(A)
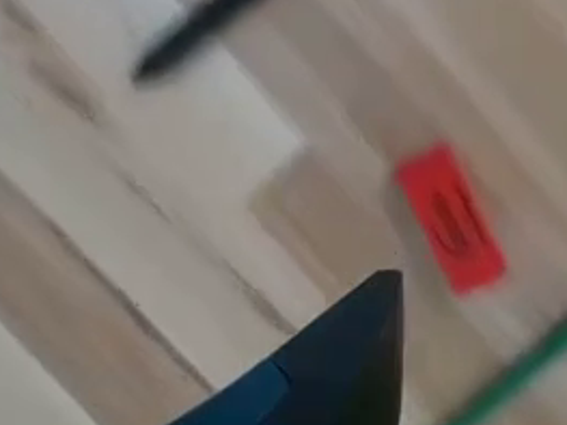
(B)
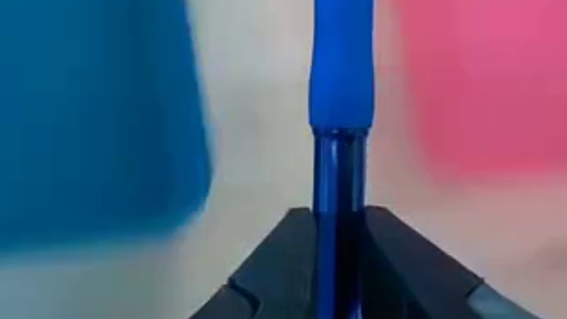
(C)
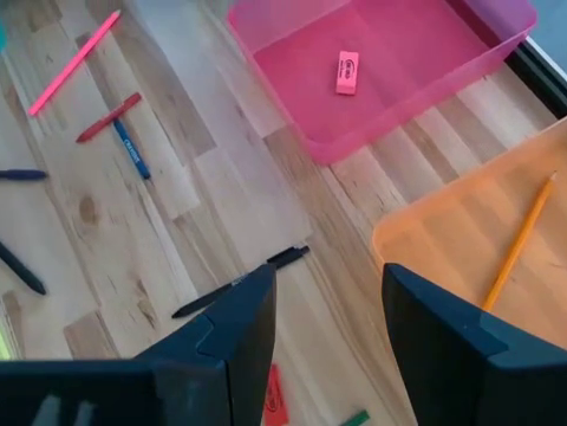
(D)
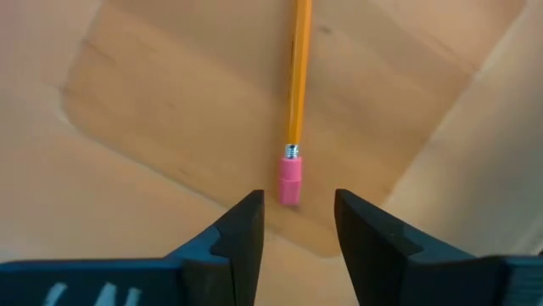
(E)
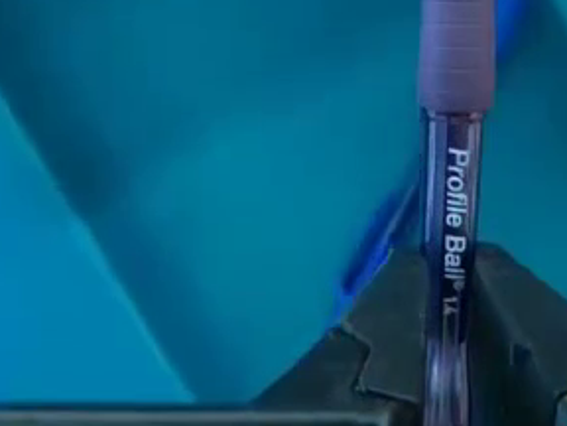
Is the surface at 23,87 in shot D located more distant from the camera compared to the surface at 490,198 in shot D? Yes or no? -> No.
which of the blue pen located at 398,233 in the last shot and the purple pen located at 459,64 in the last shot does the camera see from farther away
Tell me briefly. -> the blue pen
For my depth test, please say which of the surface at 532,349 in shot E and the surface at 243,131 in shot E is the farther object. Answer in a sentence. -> I'd go with the surface at 243,131 in shot E.
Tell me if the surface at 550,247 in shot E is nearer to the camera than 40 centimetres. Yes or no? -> Yes.
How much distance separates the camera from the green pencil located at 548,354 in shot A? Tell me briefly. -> Somewhere near 23.5 centimetres.
